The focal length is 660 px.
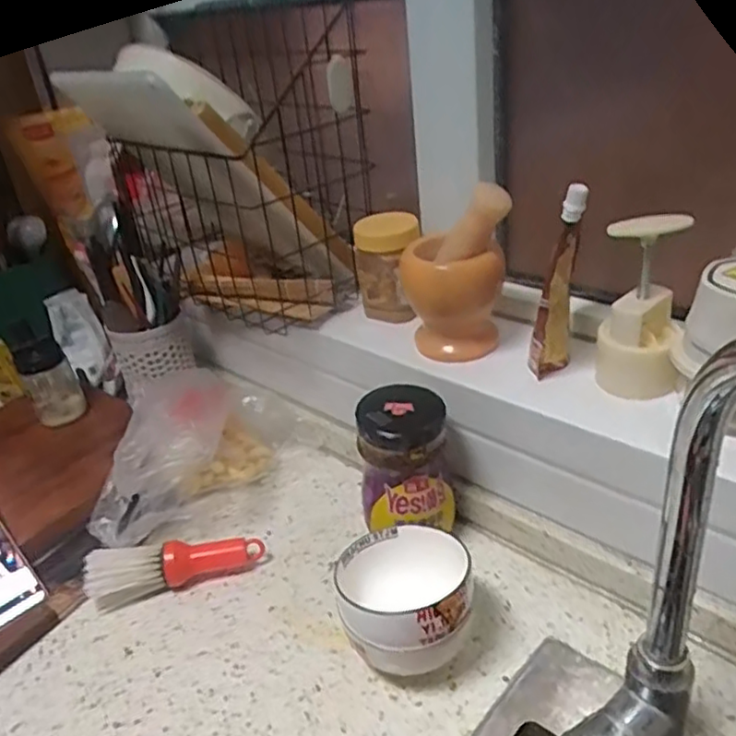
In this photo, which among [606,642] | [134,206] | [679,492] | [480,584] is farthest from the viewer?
[134,206]

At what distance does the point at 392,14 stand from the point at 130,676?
0.709 m

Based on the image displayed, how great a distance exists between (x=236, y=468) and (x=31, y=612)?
0.802ft

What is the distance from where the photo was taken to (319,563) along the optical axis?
641 millimetres

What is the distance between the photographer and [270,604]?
0.611 m

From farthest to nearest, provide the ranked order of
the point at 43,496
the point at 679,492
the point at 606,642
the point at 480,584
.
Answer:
the point at 43,496
the point at 480,584
the point at 606,642
the point at 679,492

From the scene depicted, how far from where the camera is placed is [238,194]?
28.32 inches

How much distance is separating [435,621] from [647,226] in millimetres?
343

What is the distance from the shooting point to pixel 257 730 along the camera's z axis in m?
0.511

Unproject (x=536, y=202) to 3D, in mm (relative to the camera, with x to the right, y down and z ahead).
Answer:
(188, -185, 742)

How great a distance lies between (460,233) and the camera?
60.2 cm

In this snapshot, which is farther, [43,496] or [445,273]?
[43,496]

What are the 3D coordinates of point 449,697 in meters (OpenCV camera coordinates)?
(0.063, 0.256, 0.516)

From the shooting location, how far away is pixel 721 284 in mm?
482

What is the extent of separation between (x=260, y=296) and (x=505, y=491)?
0.353 m

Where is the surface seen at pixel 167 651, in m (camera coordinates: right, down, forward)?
(-0.175, 0.247, 0.579)

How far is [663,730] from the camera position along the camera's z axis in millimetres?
422

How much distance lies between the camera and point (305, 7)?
0.757 metres

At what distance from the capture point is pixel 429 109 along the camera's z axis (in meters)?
0.679

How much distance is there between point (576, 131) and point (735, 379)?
0.502 metres

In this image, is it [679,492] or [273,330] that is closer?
[679,492]

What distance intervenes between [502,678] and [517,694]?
0.017 m

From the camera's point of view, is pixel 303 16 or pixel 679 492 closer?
pixel 679 492
